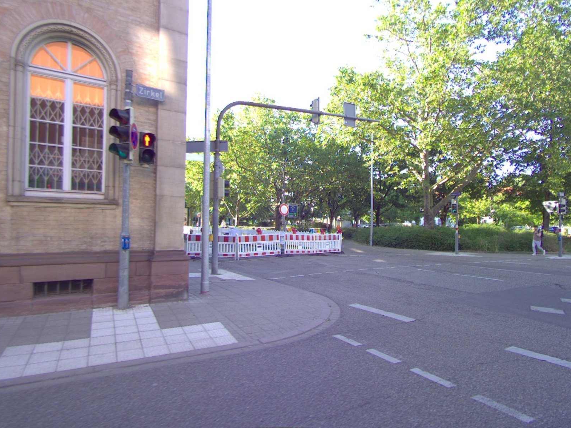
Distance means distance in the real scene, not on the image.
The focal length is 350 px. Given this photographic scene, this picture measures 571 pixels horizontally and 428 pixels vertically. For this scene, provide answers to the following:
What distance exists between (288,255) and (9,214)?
11237 mm

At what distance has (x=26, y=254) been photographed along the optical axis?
5.50m

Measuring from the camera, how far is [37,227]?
560 centimetres

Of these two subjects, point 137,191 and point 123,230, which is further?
point 137,191

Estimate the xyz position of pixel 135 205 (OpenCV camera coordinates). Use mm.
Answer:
(-2740, -152, 6385)

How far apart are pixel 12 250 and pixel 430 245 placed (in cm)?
2206

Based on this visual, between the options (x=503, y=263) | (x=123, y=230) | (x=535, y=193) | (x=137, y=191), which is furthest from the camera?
(x=535, y=193)

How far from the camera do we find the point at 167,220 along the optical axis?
261 inches

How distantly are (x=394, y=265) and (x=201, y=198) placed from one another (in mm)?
7909

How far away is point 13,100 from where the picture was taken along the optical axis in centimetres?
546

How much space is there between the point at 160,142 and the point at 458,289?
7.22m

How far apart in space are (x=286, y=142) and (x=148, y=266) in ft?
92.5

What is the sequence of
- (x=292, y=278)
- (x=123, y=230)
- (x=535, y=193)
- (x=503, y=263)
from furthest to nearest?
(x=535, y=193) → (x=503, y=263) → (x=292, y=278) → (x=123, y=230)

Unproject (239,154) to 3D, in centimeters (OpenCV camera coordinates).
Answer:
(-502, -626, 3859)

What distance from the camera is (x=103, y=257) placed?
19.8 ft

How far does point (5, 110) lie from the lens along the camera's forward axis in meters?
5.37

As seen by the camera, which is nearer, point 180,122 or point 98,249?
point 98,249

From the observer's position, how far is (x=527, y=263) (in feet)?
46.2

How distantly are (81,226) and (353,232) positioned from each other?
2948cm

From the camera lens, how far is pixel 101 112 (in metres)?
6.27

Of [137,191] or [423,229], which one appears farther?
[423,229]

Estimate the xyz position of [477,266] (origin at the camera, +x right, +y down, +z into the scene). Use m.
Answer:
(7.03, 1.84, 12.90)

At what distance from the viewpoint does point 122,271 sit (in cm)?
598
